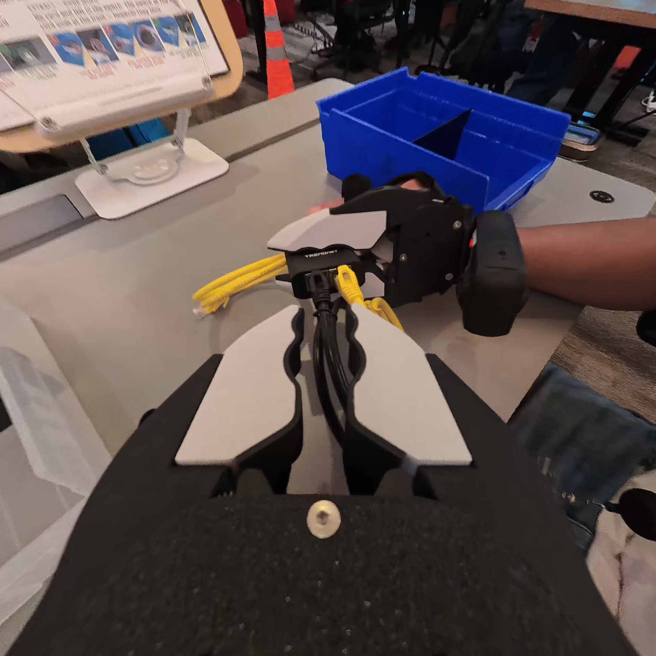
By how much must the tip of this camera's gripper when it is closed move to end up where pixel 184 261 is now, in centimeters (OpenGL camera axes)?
(-19.3, 8.0, -22.9)

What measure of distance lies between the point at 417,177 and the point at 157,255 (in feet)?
1.13

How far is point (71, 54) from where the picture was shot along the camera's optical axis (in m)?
0.31

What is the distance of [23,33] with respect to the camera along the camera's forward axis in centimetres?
28.5

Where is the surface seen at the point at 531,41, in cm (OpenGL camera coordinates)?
(108.5, 153.0, -147.0)

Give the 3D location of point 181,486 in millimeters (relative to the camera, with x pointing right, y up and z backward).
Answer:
(-31, -33, -58)

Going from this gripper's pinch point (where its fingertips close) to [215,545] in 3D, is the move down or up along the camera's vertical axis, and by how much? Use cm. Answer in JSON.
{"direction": "down", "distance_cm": 4.6}

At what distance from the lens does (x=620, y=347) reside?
1057 mm

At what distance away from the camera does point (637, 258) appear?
26.7cm

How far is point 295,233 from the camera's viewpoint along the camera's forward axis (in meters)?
0.20

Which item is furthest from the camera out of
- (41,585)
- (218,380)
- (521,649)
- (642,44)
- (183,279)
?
(642,44)

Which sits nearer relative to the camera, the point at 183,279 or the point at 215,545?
the point at 215,545

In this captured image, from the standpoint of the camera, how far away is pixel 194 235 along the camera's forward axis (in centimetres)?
40.0

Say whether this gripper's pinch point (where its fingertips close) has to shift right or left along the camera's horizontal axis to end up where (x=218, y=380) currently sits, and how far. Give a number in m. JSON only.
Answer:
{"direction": "left", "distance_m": 0.032}

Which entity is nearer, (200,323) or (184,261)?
(200,323)

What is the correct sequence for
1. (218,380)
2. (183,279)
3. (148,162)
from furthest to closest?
(148,162)
(183,279)
(218,380)

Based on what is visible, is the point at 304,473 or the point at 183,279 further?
the point at 183,279

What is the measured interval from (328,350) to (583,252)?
299 millimetres

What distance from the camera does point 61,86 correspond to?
30.7cm

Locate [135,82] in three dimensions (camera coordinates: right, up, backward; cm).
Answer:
(-23.7, 30.2, -33.9)

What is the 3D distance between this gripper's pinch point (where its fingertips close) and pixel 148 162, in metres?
0.56

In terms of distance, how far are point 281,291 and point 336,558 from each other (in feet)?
1.04

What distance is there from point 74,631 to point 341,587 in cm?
3.7

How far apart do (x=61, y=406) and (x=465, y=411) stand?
0.30 metres

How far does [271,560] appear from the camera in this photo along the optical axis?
4.4cm

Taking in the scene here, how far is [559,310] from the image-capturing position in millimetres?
322

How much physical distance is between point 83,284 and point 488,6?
2657 mm
